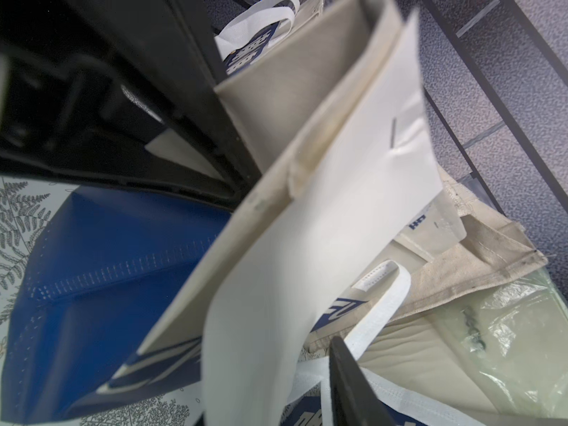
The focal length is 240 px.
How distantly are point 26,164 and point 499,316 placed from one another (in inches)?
13.63

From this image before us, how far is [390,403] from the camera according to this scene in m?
0.196

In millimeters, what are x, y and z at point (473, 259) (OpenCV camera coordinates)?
(202, 46, 247)

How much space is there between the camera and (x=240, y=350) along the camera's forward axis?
62 millimetres

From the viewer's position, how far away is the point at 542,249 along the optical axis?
43.2 cm

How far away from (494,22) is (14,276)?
0.764 metres

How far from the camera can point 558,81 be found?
0.392 metres

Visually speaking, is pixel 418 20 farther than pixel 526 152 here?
Yes

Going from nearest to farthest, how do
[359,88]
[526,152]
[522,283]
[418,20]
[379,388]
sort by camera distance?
[359,88] → [379,388] → [522,283] → [526,152] → [418,20]

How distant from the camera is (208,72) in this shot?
0.060m

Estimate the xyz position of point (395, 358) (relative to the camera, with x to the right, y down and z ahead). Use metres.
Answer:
(0.141, 0.171, 0.294)

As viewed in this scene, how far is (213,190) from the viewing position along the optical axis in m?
0.089

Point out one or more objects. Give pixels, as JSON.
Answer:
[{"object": "takeout receipt", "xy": [332, 240]}]

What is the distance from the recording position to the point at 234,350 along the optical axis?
0.198 feet

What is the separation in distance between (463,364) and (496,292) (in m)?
0.075

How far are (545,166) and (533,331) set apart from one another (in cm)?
37.1

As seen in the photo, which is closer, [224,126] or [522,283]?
[224,126]

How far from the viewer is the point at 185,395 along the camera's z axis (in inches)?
9.94
